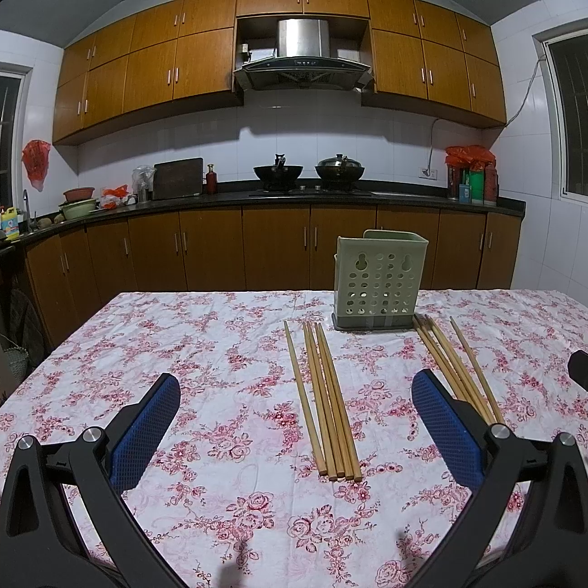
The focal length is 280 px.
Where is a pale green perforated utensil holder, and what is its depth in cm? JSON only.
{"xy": [378, 268], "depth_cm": 38.2}
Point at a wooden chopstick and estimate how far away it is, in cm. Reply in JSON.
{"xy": [320, 464], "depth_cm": 20.4}
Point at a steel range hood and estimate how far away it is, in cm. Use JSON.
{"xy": [303, 62], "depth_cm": 124.5}
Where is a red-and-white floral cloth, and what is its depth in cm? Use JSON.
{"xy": [230, 499], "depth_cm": 17.1}
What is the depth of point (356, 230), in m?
1.527
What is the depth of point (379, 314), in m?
0.412
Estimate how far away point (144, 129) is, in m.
1.733
